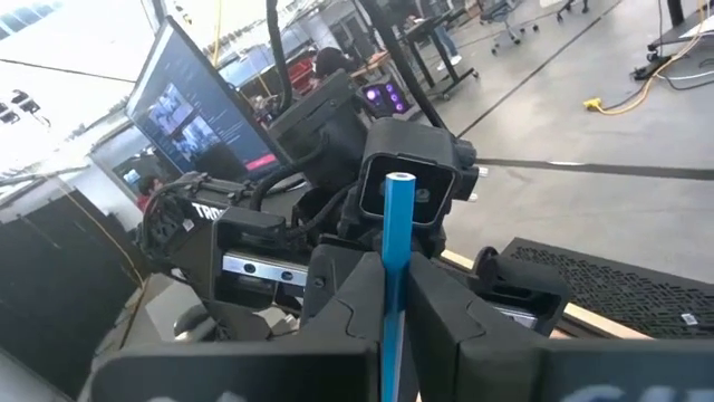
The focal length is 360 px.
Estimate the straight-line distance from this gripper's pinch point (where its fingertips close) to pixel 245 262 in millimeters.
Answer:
111

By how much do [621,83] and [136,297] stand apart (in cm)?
523.8

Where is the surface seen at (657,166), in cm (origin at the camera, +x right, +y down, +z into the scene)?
(151.9, -18.5, 181.6)

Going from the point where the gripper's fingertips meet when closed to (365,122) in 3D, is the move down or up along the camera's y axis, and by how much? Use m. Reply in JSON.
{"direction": "up", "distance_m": 0.072}

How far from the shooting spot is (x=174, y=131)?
113.7 centimetres

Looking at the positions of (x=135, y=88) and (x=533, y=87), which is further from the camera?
(x=533, y=87)

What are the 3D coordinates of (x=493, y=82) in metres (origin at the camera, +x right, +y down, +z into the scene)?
(1.586, -1.412, 4.203)

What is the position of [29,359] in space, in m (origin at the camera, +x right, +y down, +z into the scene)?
(-2.755, 1.305, 3.024)

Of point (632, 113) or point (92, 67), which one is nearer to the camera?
point (632, 113)

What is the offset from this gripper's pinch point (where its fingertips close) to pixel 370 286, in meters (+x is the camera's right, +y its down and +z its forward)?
(-0.008, 0.000, -0.028)

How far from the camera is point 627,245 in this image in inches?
61.30

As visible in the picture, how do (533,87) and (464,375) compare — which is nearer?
(464,375)

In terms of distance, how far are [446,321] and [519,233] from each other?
83.30 inches

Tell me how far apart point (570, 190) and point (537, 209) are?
0.687 feet

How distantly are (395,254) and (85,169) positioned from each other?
490.0 cm

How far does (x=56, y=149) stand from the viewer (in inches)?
149.64

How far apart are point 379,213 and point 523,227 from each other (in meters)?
2.041

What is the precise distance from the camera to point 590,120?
2496 millimetres

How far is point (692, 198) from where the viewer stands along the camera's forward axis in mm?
1569

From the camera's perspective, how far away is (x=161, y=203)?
0.404 metres

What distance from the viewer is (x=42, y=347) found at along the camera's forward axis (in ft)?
10.259

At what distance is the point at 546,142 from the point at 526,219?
33.18 inches

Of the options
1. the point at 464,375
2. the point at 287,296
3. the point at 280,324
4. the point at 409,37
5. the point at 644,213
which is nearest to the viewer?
the point at 464,375

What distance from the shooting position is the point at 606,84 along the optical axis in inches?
109.11

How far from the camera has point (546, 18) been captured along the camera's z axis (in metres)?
5.103

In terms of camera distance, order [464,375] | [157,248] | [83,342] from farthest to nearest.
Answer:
[83,342] → [157,248] → [464,375]

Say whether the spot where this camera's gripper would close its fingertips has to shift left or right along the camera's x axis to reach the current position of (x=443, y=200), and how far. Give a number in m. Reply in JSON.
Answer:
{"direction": "right", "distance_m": 0.032}
